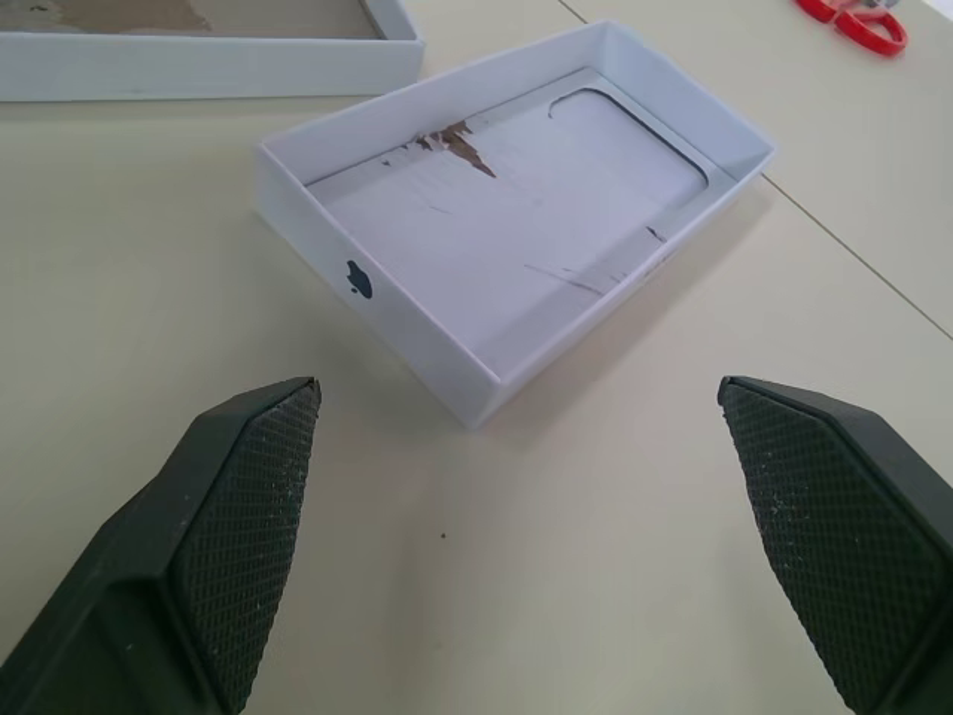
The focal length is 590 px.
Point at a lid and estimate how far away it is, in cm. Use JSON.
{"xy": [507, 222], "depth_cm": 21.0}
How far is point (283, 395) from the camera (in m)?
0.09
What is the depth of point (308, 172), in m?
0.18
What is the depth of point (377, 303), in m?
0.16
